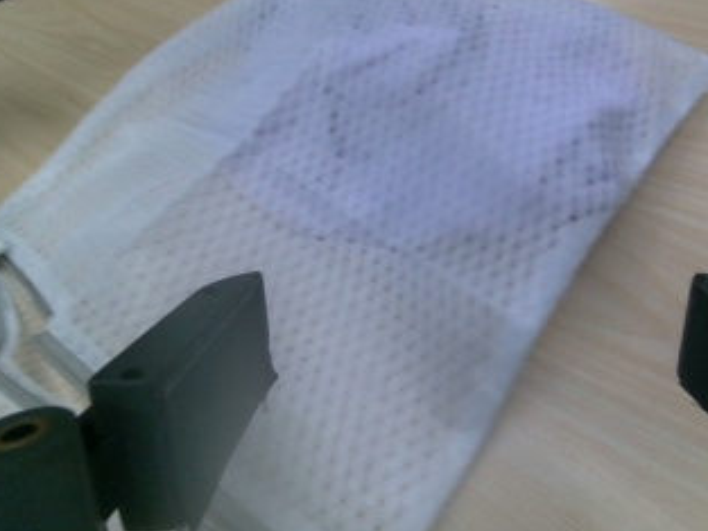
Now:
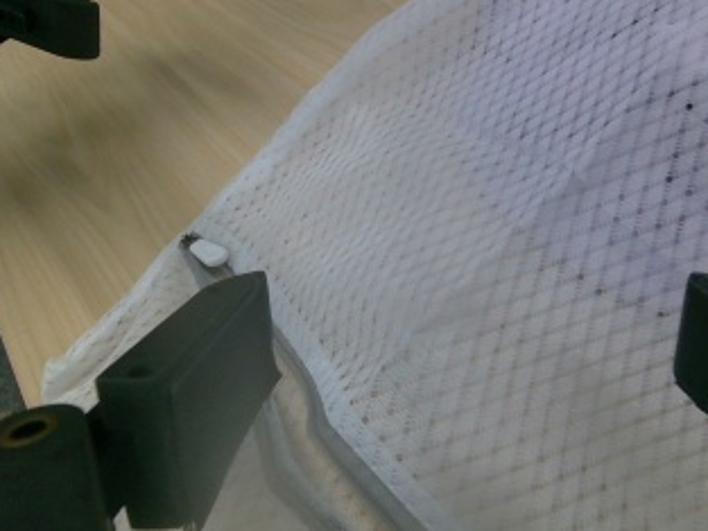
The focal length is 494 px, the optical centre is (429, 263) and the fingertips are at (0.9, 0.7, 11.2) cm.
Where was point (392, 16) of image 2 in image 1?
[156, 54]
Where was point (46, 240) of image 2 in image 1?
out of view
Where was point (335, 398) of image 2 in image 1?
[63, 317]
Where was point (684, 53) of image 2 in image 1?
[322, 58]
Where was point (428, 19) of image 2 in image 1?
[188, 58]
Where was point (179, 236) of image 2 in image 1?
out of view
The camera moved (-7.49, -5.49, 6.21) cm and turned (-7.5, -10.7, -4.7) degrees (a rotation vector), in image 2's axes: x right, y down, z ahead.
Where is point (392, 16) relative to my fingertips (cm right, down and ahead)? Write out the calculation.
In image 1: (156, 54)
Lens distortion: small
With the camera's turn undone = (156, 54) rotated by (7.5, 10.7, 4.7) degrees = (272, -25)
Parallax in x = 272 - 392 = -120 px
Pixels from centre = 272 - 429 = -157 px
Depth = (focal length · move right - pixels from centre · move ahead) / parallax = (494 · (-7.49) - (-157) · 6.21) / (-120) = (-3700.06 - (-974.97)) / (-120) = -2725.09 / (-120) = 22.7 cm
Right of the camera ≈ -1.7 cm
Down from the camera ≈ -11.5 cm
From the fingertips = (right, down, depth) - fingertips = (-1.7, -11.5, 22.7) - (0.9, 0.7, 11.2) = (-2.6, -12.2, 11.5) cm
Between the fingers? no
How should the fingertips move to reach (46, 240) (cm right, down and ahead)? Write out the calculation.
In image 1: out of view, so can't triangulate
Estimated depth ≈ 25.9 cm
Right of the camera ≈ -20.3 cm
Down from the camera ≈ -1.2 cm
From the fingertips = (right, down, depth) - fingertips = (-20.3, -1.2, 25.9) - (0.9, 0.7, 11.2) = (-21.2, -1.9, 14.7) cm
Between the fingers? no
